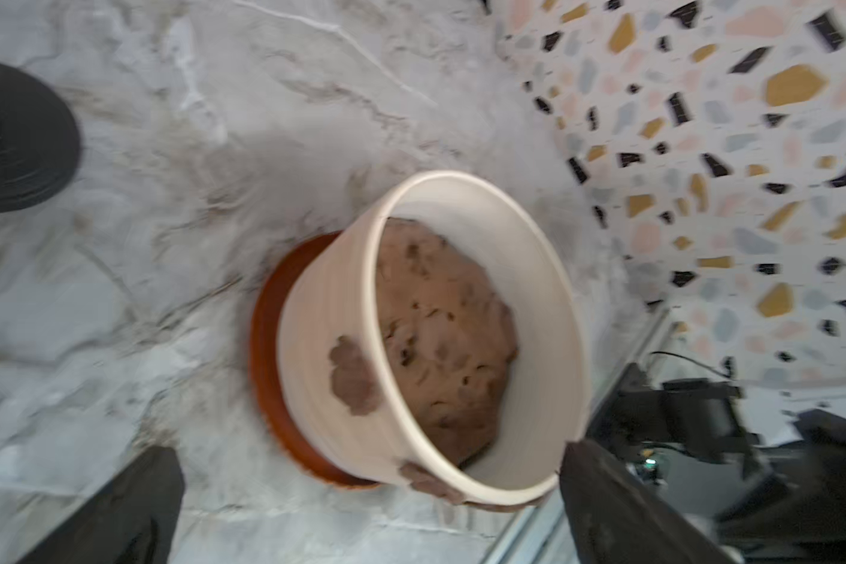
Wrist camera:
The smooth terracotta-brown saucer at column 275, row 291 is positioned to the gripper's left.
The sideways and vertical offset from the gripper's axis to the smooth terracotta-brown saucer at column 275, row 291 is 8.6 centimetres to the left and 11.3 centimetres down.
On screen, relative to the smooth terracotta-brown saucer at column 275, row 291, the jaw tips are lower.
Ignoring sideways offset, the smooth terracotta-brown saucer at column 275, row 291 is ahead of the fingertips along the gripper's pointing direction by 23.2 centimetres.
